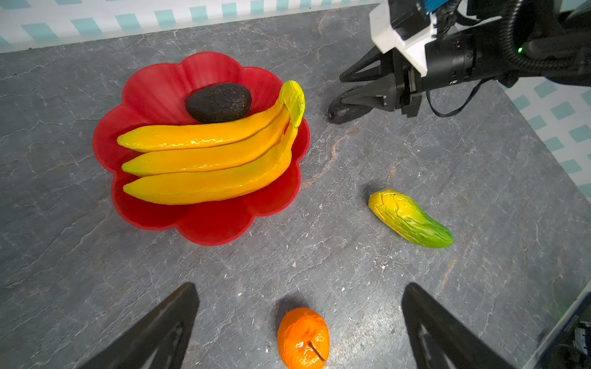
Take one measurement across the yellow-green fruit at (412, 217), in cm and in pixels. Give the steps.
Real size ≈ 4.7 cm
Opposite edges: (399, 234), (420, 208)
Size in pixels = √((420 - 399)² + (234 - 208)²) = 33 px
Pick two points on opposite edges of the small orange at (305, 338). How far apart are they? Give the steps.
Real size ≈ 5.8 cm
Opposite edges: (277, 338), (329, 338)
Size in pixels = 329 - 277 = 52 px
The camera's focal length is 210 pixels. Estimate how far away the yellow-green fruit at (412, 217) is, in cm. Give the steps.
Distance from the camera = focal length × real size / size in pixels = 210 × 4.7 / 33 = 29.9 cm
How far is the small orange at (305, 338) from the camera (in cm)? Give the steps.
Distance from the camera = focal length × real size / size in pixels = 210 × 5.8 / 52 = 23.4 cm
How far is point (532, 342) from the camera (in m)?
0.325
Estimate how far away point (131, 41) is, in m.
0.340
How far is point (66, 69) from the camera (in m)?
0.302
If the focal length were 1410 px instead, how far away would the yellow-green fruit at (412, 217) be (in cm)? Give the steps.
Distance from the camera = focal length × real size / size in pixels = 1410 × 4.7 / 33 = 200.8 cm
